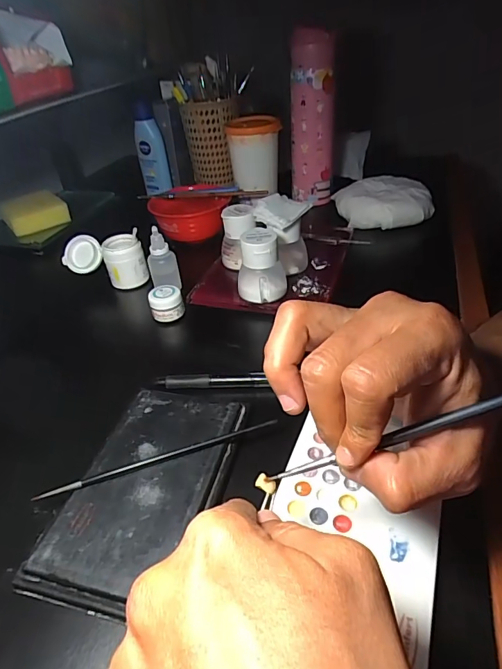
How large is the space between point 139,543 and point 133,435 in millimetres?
81

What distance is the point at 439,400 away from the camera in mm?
192

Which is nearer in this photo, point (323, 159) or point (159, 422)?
point (159, 422)

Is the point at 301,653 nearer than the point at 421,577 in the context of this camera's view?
Yes

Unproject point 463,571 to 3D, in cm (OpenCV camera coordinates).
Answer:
(11.6, 12.9, 23.6)

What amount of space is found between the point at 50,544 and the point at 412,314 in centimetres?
23.4

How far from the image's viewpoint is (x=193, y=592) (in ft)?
0.437

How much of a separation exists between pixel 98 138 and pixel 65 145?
5.8cm

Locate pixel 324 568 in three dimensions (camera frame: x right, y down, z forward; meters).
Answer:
(0.023, 0.075, 0.138)

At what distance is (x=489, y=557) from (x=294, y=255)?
1.135ft

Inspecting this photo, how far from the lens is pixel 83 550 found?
0.243 metres

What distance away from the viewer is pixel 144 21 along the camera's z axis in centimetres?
82.0

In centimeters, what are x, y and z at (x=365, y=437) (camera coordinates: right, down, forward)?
(4.9, 4.4, 18.4)

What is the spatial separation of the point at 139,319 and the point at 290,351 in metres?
0.361

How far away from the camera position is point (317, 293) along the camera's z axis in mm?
445

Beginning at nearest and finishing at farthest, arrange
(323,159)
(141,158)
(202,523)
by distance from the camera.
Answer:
(202,523), (323,159), (141,158)

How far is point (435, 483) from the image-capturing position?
0.594ft

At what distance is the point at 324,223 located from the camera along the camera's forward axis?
56.9cm

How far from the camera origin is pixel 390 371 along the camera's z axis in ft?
0.561

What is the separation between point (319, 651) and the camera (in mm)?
115

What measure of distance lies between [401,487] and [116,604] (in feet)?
0.522

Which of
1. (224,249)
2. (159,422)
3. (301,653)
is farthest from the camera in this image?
(224,249)

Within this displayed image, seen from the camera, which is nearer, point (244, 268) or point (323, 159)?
point (244, 268)
